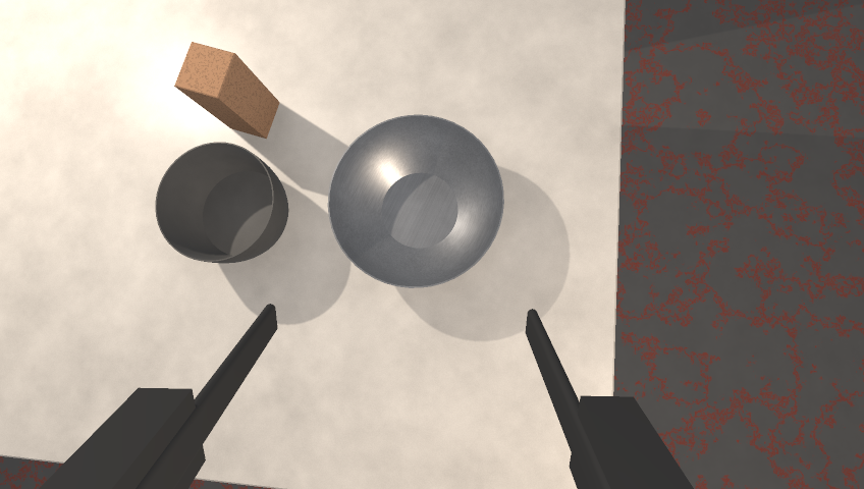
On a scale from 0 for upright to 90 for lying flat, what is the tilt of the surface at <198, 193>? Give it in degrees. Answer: 18
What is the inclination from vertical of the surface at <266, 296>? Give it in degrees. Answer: 90
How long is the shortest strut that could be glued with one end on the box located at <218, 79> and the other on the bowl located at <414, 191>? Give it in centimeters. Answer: 9.2
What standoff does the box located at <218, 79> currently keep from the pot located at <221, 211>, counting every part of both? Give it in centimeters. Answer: 2.5
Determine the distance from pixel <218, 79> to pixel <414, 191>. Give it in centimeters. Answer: 17.9
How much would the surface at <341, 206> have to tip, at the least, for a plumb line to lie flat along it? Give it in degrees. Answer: 33
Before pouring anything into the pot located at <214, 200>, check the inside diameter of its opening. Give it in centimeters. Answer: 9.8
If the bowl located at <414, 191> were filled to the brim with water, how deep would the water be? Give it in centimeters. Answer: 4.3
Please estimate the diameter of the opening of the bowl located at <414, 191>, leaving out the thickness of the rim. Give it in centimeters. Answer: 14.2
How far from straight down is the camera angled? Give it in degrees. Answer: 8
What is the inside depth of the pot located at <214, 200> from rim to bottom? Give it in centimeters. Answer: 5.2
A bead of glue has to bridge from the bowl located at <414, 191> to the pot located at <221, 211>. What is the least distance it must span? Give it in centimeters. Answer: 4.2
